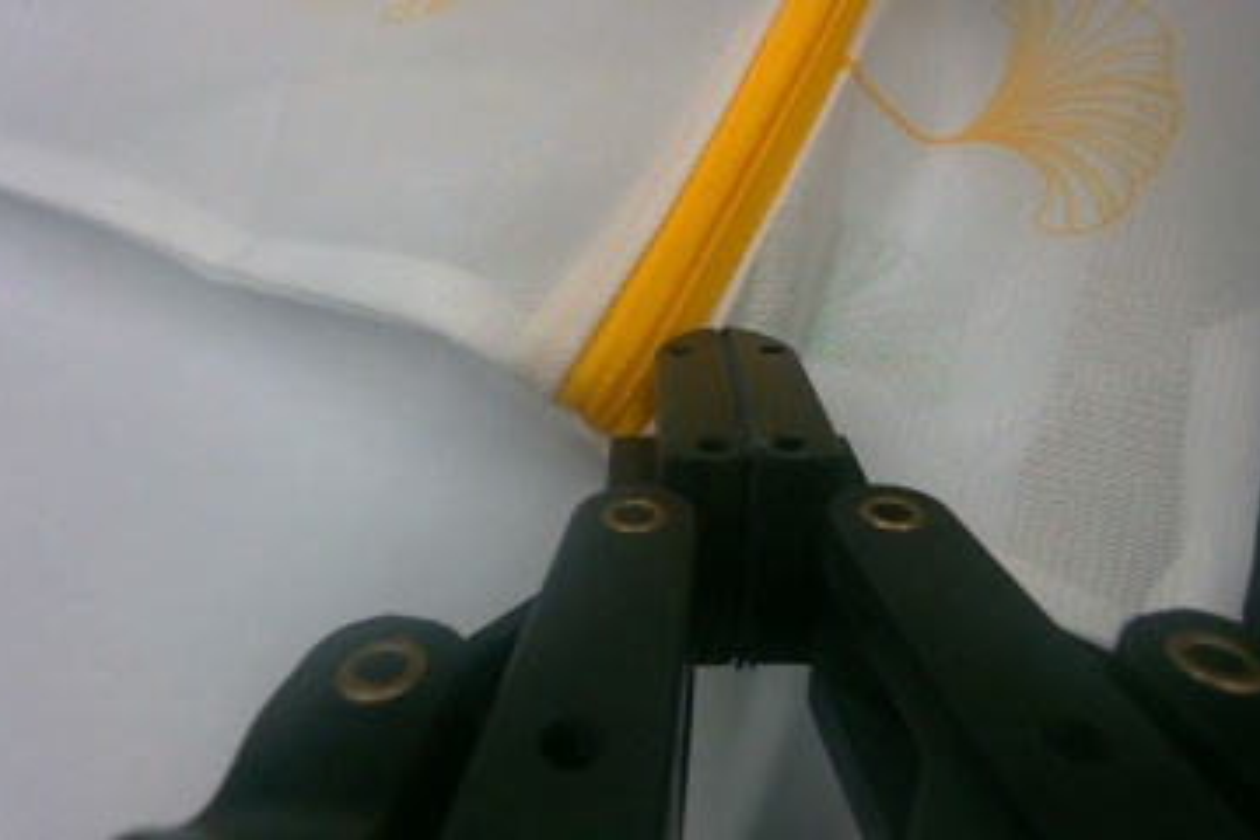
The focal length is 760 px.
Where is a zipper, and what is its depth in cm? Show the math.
Location: (750, 180)
Edge pixels: (683, 187), (758, 230)
Apparent size = sqrt((758 - 683)**2 + (230 - 187)**2) = 86 px
Real size ~ 1.3 cm
Depth = focal length * real size / apparent size = 760 * 1.3 / 86 = 11.5 cm
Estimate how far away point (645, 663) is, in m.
0.056
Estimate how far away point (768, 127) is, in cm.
12.7
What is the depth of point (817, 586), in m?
0.081
